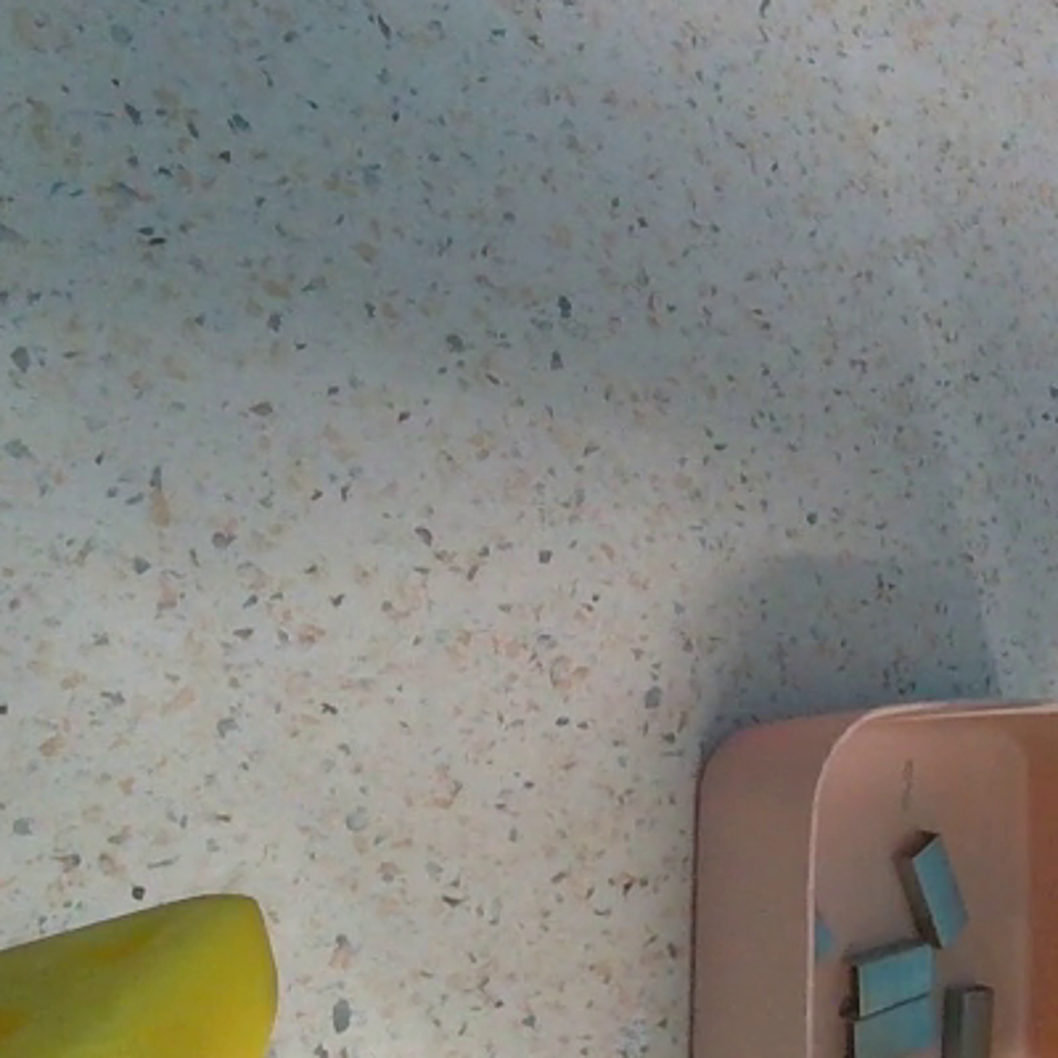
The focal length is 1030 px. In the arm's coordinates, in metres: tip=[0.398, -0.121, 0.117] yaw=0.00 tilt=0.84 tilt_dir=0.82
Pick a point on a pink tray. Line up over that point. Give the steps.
Pink tray: at (747, 1003)
Where the gripper would land: (309, 827)
Error right in the picture ≈ 0.074 m
Error up in the picture ≈ -0.035 m
Picture right, in the arm's axes = (cos(yaw), sin(yaw)) = (cos(0.00), sin(0.00)) = (1.000, 0.000)
Picture up, in the arm's axes = (-sin(yaw), cos(yaw)) = (0.000, 1.000)
Move = error right × picture right + error up × picture up = 0.074 × (1.000, 0.000) + (-0.035) × (0.000, 1.000) = (0.074, -0.035) m
New position = tip + move = (0.398, -0.121) + (0.074, -0.035) = (0.472, -0.156) m
Length of the move = √(0.074² + (-0.035)²) = 0.082 m
Lined up to begin with (within 0.02 m)? 0.082 ≥ 0.02, so no
